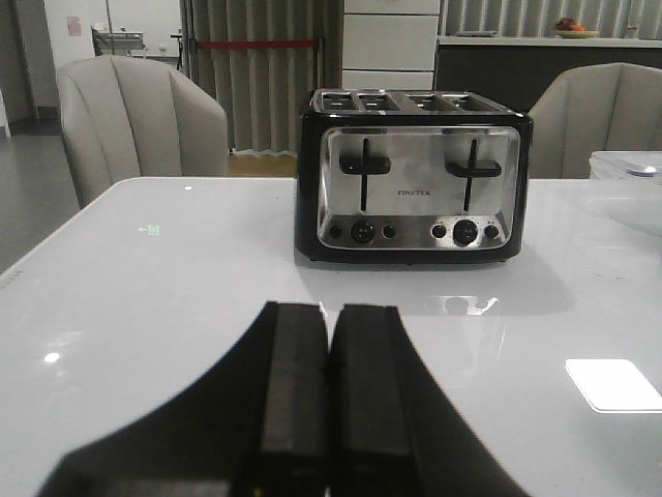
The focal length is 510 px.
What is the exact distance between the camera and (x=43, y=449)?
1.091 ft

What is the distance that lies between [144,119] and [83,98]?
0.20 meters

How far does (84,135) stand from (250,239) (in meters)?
0.90

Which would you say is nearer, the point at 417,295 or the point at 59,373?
the point at 59,373

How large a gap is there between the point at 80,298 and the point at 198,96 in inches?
47.45

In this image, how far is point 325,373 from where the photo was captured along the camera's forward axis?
0.303ft

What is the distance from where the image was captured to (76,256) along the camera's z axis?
607 mm

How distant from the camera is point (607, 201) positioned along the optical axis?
783mm

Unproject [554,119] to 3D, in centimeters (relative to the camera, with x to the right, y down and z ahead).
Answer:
(72.9, -34.6, 167.0)

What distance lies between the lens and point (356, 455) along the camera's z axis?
0.07m

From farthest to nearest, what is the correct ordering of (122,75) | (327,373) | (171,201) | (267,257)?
1. (122,75)
2. (171,201)
3. (267,257)
4. (327,373)

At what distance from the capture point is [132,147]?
1.50 meters

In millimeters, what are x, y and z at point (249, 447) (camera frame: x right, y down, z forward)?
(-11, 30, 68)

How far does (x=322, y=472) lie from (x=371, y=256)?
507 mm

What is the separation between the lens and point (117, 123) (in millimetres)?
1442

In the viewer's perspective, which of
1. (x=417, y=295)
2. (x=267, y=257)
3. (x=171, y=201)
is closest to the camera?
(x=417, y=295)

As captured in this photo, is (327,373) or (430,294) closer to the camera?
(327,373)

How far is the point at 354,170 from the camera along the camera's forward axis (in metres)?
0.53

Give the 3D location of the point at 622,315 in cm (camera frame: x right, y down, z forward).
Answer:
(28.5, 8.8, 50.2)

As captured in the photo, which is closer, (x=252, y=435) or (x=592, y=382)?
(x=252, y=435)

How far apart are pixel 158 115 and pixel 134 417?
1343 mm

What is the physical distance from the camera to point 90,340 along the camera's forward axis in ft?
1.47

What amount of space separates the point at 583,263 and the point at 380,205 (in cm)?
26.1
